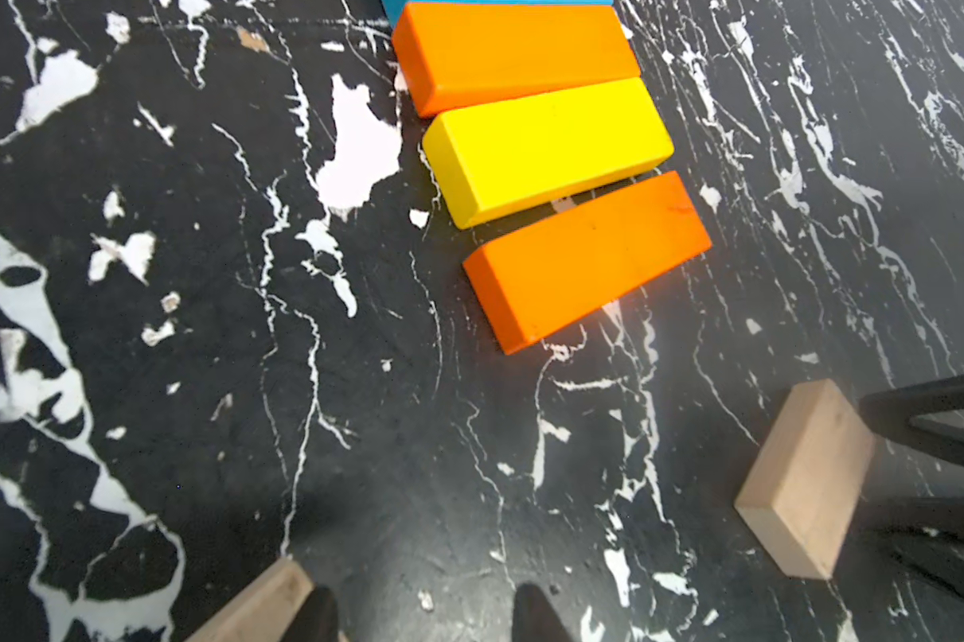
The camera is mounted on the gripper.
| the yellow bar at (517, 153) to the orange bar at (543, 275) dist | 1.4 inches. |
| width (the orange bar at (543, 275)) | 1.1 inches. |
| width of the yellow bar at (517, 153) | 1.3 inches. |
